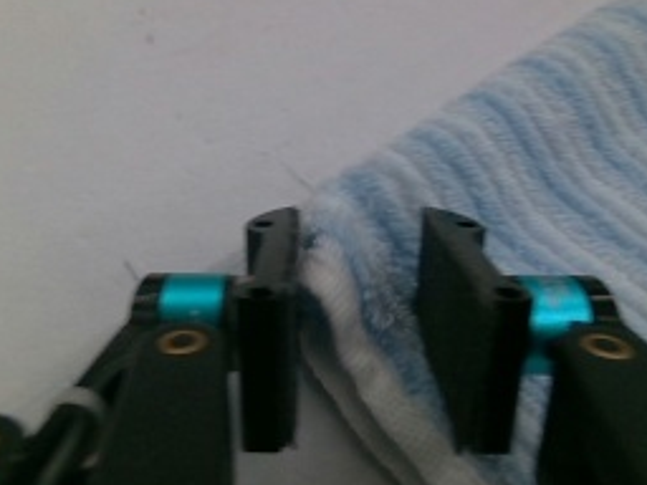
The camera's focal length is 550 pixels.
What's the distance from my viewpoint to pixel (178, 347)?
Its depth is about 6.8 cm.

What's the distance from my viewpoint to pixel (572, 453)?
Its depth is about 6.5 cm.

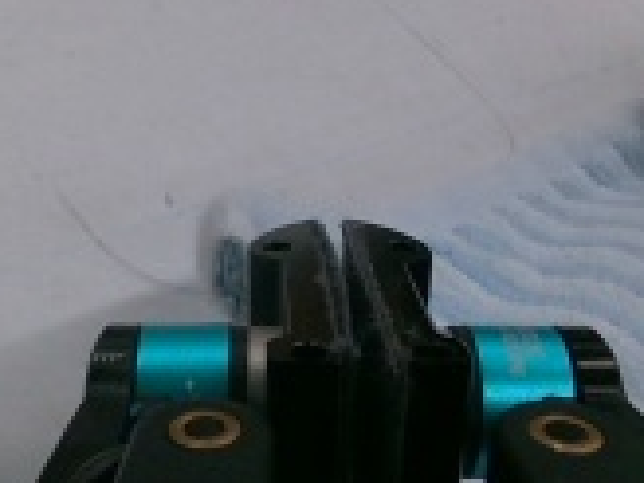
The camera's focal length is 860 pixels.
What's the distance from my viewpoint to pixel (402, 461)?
Its depth is about 8.0 cm.

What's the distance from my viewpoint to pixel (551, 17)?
Its depth is about 33.3 cm.

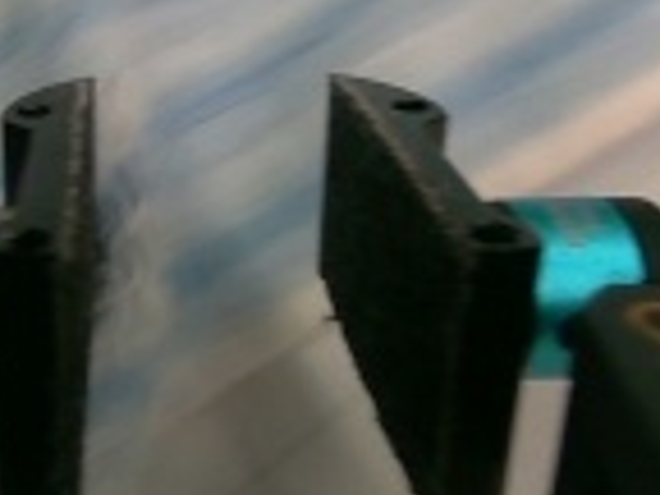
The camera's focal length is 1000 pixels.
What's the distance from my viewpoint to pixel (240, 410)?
Its depth is about 11.7 cm.

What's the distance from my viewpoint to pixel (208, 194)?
Its depth is about 12.4 cm.

